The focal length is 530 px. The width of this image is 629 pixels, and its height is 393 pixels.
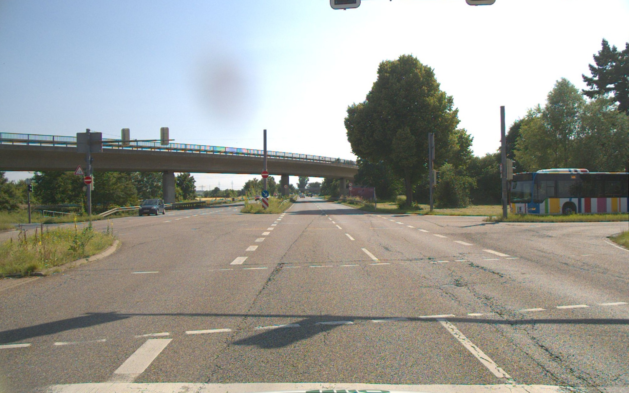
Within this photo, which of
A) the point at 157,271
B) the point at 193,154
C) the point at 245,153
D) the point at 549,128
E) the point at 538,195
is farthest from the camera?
the point at 245,153

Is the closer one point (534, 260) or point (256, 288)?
point (256, 288)

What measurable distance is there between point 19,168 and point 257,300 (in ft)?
183

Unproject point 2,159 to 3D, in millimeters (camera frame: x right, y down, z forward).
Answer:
(-31843, -3180, 53036)

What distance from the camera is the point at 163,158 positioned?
67573mm

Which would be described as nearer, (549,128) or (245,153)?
(549,128)

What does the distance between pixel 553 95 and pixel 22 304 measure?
48.4 m

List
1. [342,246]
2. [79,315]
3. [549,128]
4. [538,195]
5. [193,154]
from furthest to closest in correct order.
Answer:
[193,154]
[549,128]
[538,195]
[342,246]
[79,315]

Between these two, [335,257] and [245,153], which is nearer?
[335,257]

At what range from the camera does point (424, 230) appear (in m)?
22.7

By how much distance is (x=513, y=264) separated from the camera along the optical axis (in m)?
11.6

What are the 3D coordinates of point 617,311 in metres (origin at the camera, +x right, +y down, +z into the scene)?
(3.94, 1.49, 6.98)

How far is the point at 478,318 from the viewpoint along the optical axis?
21.7 feet

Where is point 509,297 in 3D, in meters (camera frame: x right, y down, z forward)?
(2.87, 1.50, 8.01)

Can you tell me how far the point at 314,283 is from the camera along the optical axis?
921 cm

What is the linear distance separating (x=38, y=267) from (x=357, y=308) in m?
6.40

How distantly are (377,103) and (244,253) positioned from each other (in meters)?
41.0

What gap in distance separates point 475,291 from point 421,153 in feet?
147

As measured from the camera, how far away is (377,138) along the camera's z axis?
51669mm

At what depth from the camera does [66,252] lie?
1170 centimetres

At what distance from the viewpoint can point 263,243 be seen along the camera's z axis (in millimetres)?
16826

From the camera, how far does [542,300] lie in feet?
25.4

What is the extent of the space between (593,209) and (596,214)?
4397mm
